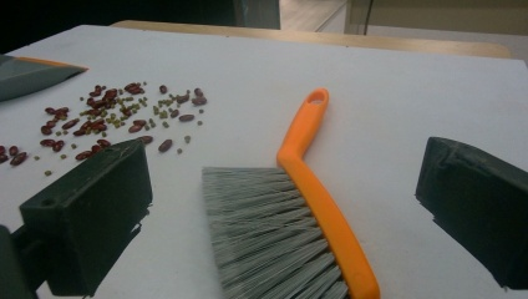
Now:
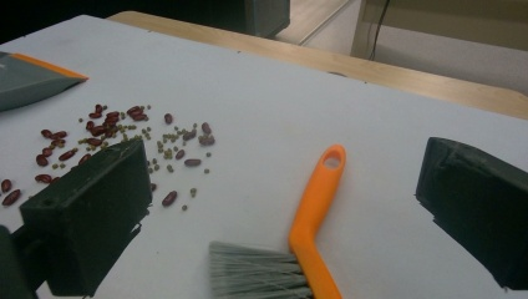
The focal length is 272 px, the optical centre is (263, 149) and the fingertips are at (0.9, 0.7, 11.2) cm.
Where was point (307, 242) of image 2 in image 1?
[294, 156]
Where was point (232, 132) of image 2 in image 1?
[223, 93]
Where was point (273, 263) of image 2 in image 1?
[262, 175]
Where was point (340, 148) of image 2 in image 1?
[323, 90]
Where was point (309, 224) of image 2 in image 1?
[296, 144]
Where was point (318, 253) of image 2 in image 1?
[306, 165]
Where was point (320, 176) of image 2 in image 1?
[305, 111]
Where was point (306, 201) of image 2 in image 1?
[293, 129]
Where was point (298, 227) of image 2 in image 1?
[285, 148]
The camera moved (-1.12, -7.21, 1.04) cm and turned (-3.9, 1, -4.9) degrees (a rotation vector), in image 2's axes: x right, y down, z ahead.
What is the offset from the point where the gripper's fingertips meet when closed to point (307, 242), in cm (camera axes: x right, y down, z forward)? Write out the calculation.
In image 1: (294, 156)
Lens distortion: small
Corrected for the turn = (294, 156) rotated by (3.9, -1, 4.9) degrees = (289, 140)
Disparity in y = 140 - 242 = -102 px
Pixels from centre = 140 - 149 = -9 px
Depth = (focal length * move down - pixels from centre * move ahead) / disparity = (272 * (-7.21) - (-9) * 1.04) / (-102) = (-1961.12 - (-9.36)) / (-102) = -1951.76 / (-102) = 19.1 cm
Right of the camera = (x - centre x) * depth / focal length = (307 - 263) * 19.1 / 272 = 3.1 cm
Down from the camera = (y - centre y) * depth / focal length = (242 - 149) * 19.1 / 272 = 6.5 cm
Offset = (right, down, depth) - fingertips = (3.1, 6.5, 19.1) - (0.9, 0.7, 11.2) = (2.2, 5.8, 7.9) cm
Would the fingertips close on that exact spot? no
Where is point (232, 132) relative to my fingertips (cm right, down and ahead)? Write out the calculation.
In image 1: (223, 93)
Lens distortion: small
Corrected for the turn = (223, 93) rotated by (3.9, -1, 4.9) degrees = (223, 70)
Disparity in y = 70 - 132 = -62 px
Pixels from centre = 70 - 149 = -79 px
Depth = (focal length * move down - pixels from centre * move ahead) / disparity = (272 * (-7.21) - (-79) * 1.04) / (-62) = (-1961.12 - (-82.16)) / (-62) = -1878.96 / (-62) = 30.3 cm
Right of the camera = (x - centre x) * depth / focal length = (232 - 263) * 30.3 / 272 = -3.5 cm
Down from the camera = (y - centre y) * depth / focal length = (132 - 149) * 30.3 / 272 = -1.9 cm
Offset = (right, down, depth) - fingertips = (-3.5, -1.9, 30.3) - (0.9, 0.7, 11.2) = (-4.4, -2.6, 19.1) cm
Would the fingertips close on that exact spot? no
